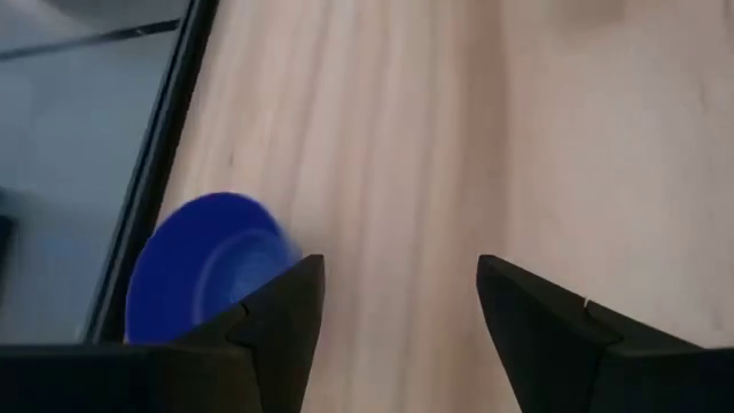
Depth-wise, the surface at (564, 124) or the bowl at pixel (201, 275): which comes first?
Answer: the surface at (564, 124)
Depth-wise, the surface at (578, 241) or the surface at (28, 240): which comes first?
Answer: the surface at (578, 241)
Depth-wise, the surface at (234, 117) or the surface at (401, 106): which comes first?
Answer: the surface at (401, 106)
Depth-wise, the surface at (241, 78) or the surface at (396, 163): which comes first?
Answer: the surface at (396, 163)
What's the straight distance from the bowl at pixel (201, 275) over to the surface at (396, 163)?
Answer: 161 millimeters
